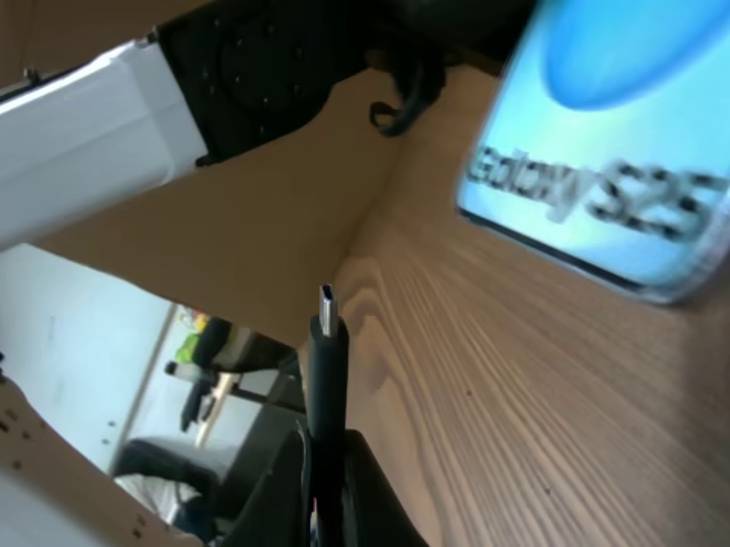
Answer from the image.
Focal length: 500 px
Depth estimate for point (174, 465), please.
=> 255.9 centimetres.
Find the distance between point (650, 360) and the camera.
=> 26.9 centimetres.
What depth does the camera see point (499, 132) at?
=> 11.0 centimetres.
